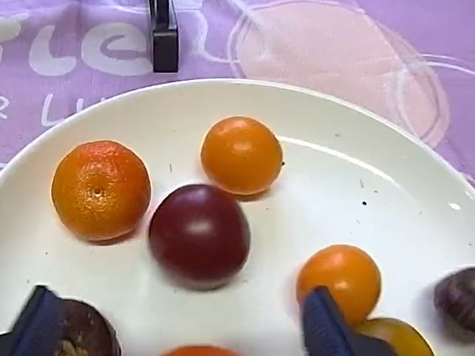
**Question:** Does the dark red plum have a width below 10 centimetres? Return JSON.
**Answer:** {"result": true}

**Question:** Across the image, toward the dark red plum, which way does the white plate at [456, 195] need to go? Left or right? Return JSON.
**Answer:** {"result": "left"}

